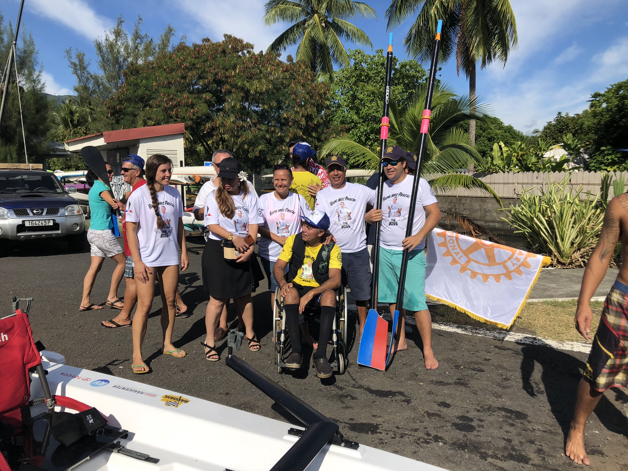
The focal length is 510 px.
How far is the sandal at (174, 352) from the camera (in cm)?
438.4
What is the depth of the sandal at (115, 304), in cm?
588.9
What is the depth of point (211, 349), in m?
4.356
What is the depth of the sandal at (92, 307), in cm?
589.6
